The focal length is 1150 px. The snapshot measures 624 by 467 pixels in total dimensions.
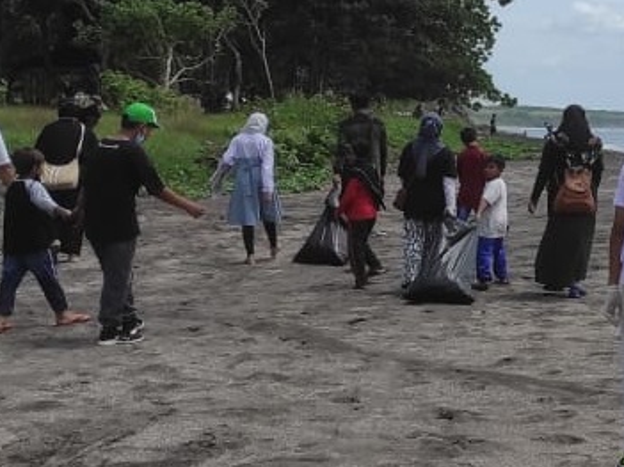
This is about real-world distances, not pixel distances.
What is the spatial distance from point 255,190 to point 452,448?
652 cm

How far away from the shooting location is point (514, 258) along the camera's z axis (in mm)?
12428

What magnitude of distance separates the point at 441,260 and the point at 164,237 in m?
6.03

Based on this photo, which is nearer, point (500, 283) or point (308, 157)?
point (500, 283)

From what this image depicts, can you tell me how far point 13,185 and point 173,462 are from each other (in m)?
3.62

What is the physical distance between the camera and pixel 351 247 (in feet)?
33.8

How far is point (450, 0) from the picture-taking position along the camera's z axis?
141 ft

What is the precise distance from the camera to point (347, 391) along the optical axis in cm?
646

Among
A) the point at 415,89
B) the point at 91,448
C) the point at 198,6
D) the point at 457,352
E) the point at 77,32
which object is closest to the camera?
the point at 91,448

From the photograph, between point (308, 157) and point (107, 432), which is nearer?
point (107, 432)

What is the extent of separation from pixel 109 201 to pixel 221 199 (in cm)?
1147

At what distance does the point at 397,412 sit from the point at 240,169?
595 cm

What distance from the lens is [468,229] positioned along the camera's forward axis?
9.24 metres

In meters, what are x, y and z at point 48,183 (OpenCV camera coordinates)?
(-2.28, -0.43, 10.03)

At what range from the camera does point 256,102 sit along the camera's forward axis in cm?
3899

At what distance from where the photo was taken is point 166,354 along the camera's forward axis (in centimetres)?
749

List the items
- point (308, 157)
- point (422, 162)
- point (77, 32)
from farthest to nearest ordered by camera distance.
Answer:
point (77, 32), point (308, 157), point (422, 162)

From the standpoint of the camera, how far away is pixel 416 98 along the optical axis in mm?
49869

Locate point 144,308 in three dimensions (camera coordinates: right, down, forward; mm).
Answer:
(-1371, 613, 9474)

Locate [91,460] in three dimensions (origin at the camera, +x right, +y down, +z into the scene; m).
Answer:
(-0.98, 1.01, 5.14)

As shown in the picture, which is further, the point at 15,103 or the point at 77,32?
the point at 77,32

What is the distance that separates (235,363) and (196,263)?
513 cm

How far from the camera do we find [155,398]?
6.27m
